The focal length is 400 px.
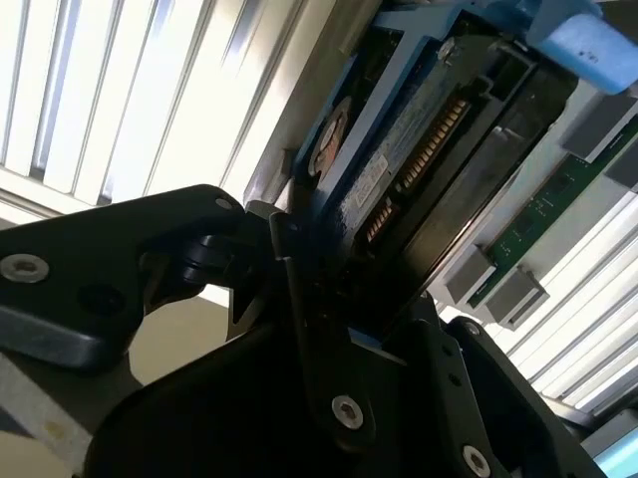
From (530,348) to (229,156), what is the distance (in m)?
0.271

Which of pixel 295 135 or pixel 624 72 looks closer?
pixel 624 72

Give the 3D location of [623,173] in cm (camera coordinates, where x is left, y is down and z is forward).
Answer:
(-17.1, -3.5, 21.8)

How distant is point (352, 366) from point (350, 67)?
0.150 m

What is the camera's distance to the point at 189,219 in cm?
9.7

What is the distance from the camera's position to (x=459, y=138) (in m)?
0.096

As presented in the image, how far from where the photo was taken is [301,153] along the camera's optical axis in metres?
0.200

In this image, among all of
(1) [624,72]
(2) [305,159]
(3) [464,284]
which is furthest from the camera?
(3) [464,284]

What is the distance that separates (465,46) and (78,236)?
9.9 centimetres

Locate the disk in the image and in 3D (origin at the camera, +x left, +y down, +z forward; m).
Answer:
(399, 168), at (-0.022, -0.018, 0.107)

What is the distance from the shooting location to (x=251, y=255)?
4.38 inches

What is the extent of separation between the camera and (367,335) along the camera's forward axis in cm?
11.5

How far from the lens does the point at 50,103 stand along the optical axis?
0.217 meters

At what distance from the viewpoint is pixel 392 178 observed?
10.8 centimetres

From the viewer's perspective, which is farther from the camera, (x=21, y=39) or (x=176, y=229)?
(x=21, y=39)

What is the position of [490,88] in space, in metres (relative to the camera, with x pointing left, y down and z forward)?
(-0.040, -0.034, 0.090)

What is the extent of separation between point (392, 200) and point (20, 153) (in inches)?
9.28

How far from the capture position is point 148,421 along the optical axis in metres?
0.058
